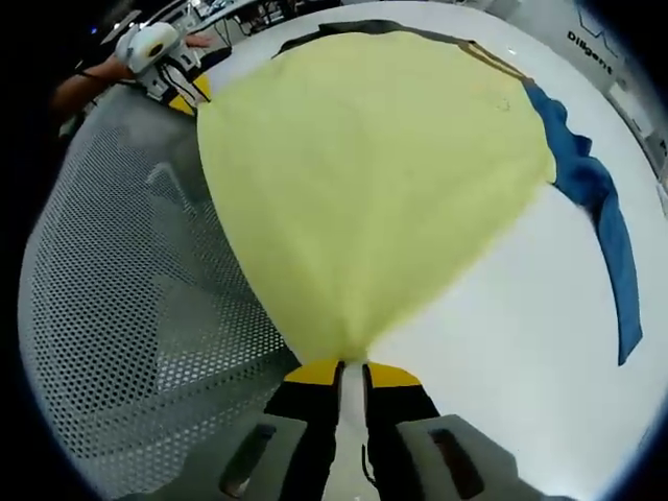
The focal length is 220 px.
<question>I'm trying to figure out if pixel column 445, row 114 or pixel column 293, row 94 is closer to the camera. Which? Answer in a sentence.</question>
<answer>That's pixel column 445, row 114.</answer>
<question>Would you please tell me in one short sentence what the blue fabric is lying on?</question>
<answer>The blue fabric is lying on the white table.</answer>
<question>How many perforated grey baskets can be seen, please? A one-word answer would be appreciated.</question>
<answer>One</answer>
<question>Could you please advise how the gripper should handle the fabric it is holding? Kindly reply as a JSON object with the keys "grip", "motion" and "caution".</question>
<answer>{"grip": "pinch the edge of the fabric firmly between the fingertips", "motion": "lift and move it slowly so it stays smooth", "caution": "avoid pulling hard, so the cloth does not stretch or slip out"}</answer>
